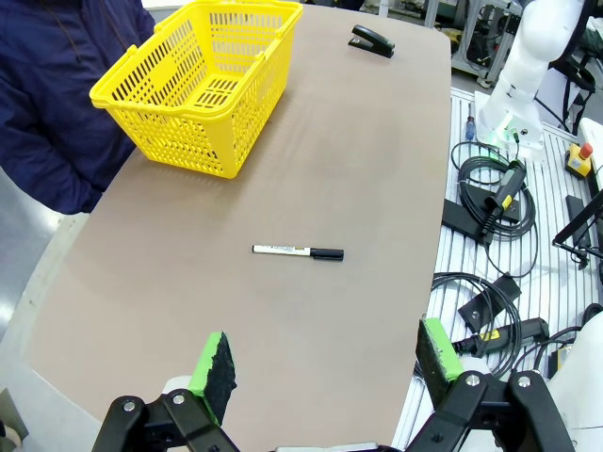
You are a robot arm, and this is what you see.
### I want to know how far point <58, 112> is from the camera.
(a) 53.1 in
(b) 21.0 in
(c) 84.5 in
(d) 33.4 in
(b)

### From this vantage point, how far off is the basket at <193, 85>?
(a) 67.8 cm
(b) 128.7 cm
(a)

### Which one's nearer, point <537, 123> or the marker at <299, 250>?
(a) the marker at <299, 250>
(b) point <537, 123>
(a)

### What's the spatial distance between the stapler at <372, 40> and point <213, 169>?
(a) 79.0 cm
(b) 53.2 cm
(b)

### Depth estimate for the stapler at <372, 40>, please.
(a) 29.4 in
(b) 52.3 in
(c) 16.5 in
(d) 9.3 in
(a)

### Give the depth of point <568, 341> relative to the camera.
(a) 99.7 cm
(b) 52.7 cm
(b)

